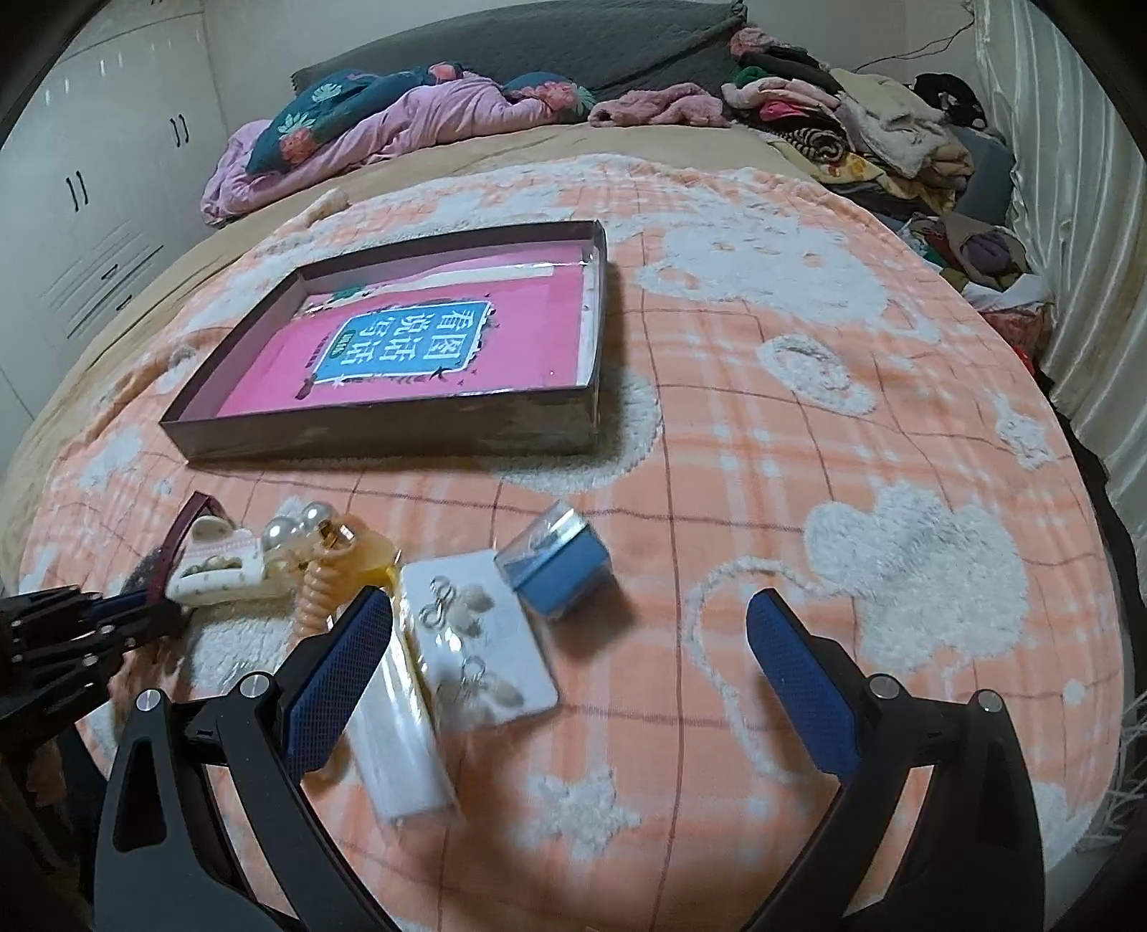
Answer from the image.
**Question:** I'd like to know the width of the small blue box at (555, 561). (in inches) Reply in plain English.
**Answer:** For the small blue box at (555, 561), the width is 1.2 inches.

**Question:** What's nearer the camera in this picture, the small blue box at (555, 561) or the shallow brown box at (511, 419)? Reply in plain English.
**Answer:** Looking at the small blue box at (555, 561) and the shallow brown box at (511, 419), the camera sits closer to the small blue box.

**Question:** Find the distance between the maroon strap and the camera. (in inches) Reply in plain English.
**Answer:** From the viewpoint of this photo, the maroon strap is 7.0 inches away.

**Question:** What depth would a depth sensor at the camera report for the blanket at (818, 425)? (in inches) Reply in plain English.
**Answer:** From the look of it, the blanket at (818, 425) is 8.0 inches from the camera.

